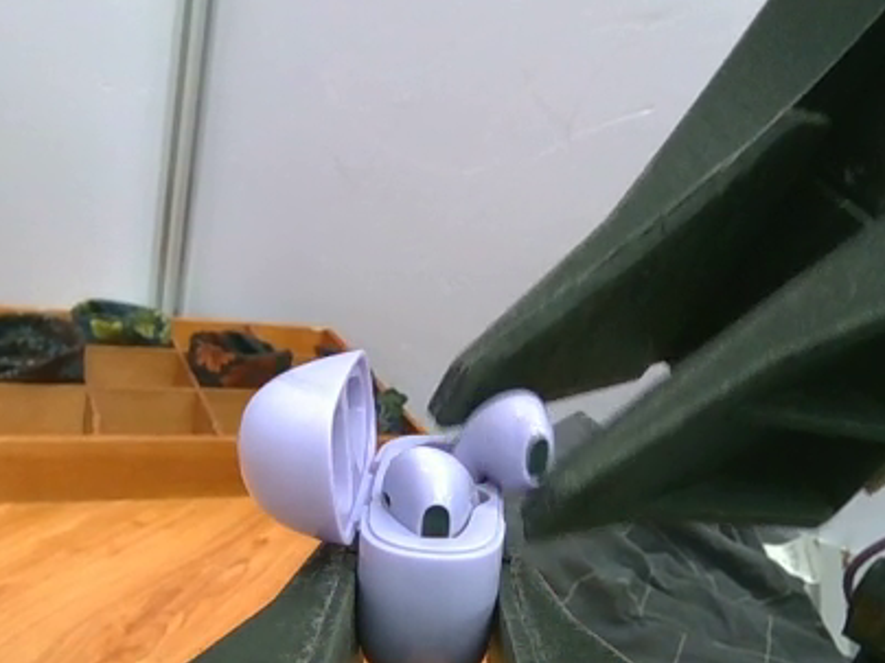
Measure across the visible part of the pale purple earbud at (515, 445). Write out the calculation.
Physical span ≈ 1.4 cm
Endpoints: (478, 408), (543, 473)
Apparent span = sqrt((543 - 478)^2 + (473 - 408)^2) = 92 px
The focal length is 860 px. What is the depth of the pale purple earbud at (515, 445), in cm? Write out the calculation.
Distance from the camera = focal length * physical span / apparent span = 860 * 1.4 / 92 = 13.1 cm
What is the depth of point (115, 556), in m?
0.549
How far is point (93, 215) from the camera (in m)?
0.856
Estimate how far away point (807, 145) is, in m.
0.149
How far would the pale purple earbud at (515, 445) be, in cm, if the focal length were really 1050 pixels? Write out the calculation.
Distance from the camera = focal length * physical span / apparent span = 1050 * 1.4 / 92 = 16.0 cm
